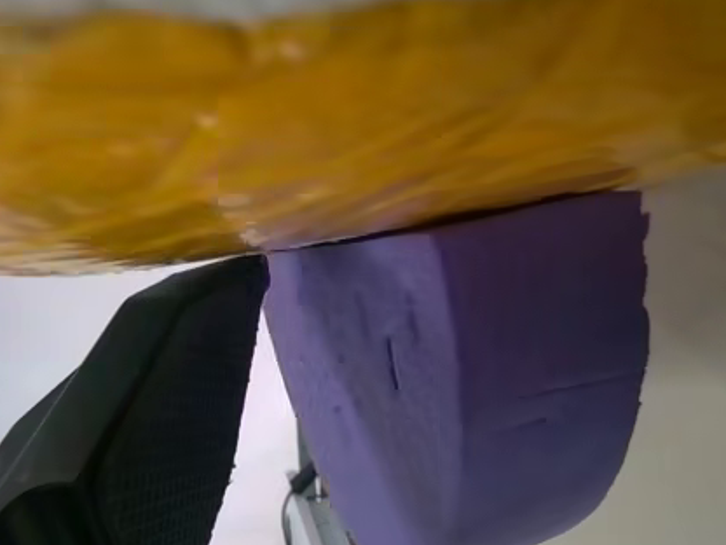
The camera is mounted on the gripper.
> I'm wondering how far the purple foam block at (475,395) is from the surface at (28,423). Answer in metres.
0.042m
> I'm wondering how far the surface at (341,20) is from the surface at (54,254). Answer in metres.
0.040m
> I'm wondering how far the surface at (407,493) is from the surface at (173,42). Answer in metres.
0.072m
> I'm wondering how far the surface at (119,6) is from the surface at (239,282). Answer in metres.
0.057m
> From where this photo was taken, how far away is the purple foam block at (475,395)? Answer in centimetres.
7.1cm
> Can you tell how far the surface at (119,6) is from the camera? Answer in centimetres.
3.4cm
